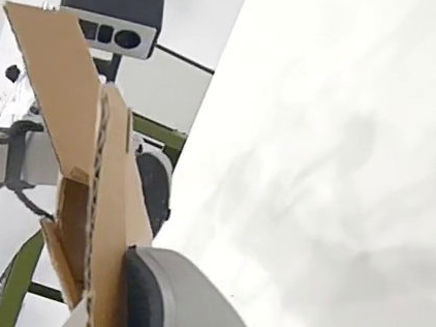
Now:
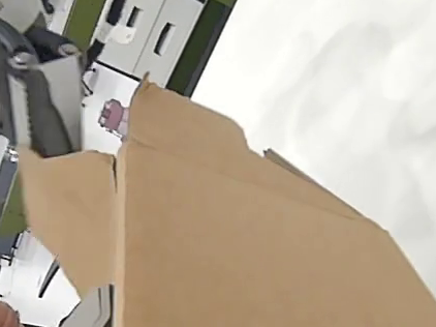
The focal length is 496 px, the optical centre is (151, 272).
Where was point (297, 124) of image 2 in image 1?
[235, 226]
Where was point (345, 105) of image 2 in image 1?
[265, 208]
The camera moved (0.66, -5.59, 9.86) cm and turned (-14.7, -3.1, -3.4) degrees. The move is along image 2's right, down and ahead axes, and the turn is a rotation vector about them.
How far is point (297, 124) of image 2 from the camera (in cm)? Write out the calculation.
Same point in image 1: (235, 226)
Lens distortion: small
Without the rotation = (235, 226) rotated by (14.7, 3.1, 3.4) degrees = (276, 97)
Parallax in y = 97 − 124 = -27 px
Pixels from centre = 97 − 272 = -175 px
Depth = (focal length × move down − pixels from centre × move ahead) / parallax = (496 × (-5.59) − (-175) × 9.86) / (-27) = (-2772.64 − (-1725.5)) / (-27) = -1047.14 / (-27) = 38.8 cm
